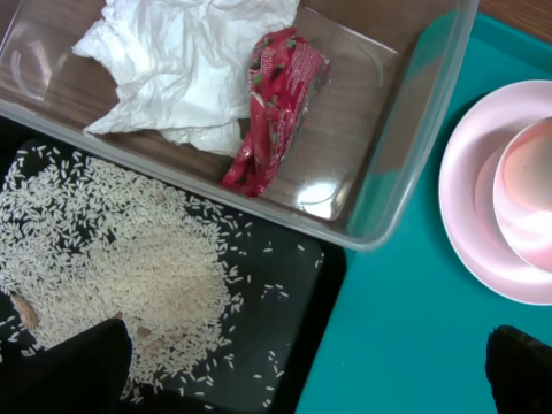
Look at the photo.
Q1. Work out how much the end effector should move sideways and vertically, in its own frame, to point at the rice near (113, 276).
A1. Left: 150 mm / down: 99 mm.

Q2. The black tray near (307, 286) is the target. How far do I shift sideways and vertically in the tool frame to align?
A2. Left: 2 mm / down: 119 mm.

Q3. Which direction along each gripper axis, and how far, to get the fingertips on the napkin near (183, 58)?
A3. Left: 89 mm / up: 52 mm / forward: 209 mm.

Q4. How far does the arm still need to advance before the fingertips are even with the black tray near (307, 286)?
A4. 174 mm.

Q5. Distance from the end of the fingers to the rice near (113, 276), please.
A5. 241 mm.

